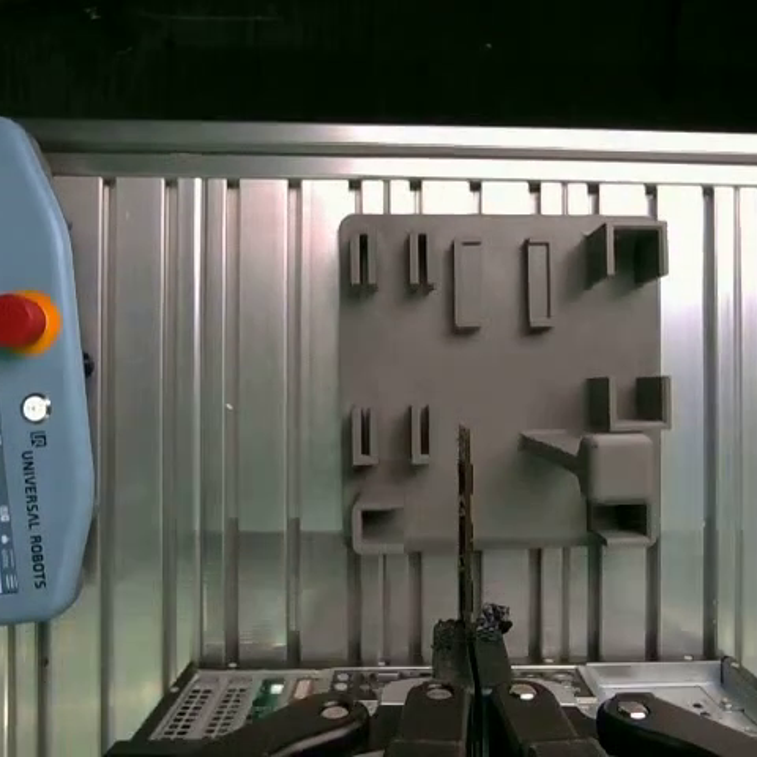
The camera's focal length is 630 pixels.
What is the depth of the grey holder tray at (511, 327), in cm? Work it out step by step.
Real size ~ 21.4 cm
Opposite edges: (503, 217), (506, 546)
Size in pixels = sqrt((506 - 503)**2 + (546 - 217)**2) = 329 px
Depth = focal length * real size / size in pixels = 630 * 21.4 / 329 = 41.0 cm
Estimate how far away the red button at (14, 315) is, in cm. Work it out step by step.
Real size ~ 2.9 cm
Opposite edges: (14, 294), (14, 347)
Size in pixels = 347 - 294 = 53 px
Depth = focal length * real size / size in pixels = 630 * 2.9 / 53 = 34.5 cm
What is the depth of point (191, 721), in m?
0.327
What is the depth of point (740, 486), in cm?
42.1
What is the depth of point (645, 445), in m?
0.270
